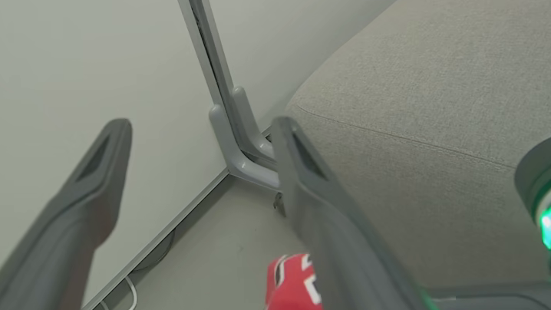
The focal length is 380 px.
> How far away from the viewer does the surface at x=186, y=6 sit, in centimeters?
67.5
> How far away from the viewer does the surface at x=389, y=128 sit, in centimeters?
48.2
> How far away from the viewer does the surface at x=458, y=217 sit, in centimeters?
44.4
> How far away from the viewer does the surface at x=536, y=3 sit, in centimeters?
56.1
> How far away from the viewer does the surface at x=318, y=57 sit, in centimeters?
105.9
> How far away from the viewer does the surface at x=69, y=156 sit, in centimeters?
57.4
